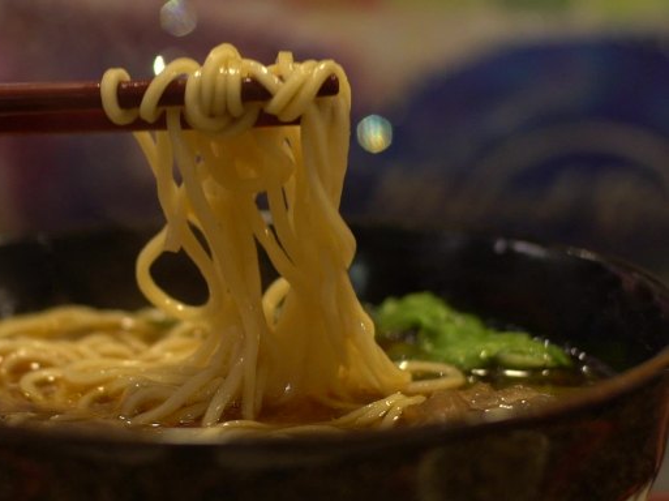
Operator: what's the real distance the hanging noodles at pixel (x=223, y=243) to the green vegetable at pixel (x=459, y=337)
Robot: about 7.5 cm
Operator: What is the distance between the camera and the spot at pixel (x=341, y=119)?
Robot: about 30.3 cm
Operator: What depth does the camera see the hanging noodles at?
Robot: about 31.1 cm
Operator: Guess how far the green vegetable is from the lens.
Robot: about 35.6 cm
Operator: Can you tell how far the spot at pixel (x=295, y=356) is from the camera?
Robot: about 32.0 cm
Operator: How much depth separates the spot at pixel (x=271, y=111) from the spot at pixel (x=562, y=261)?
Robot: about 6.0 cm
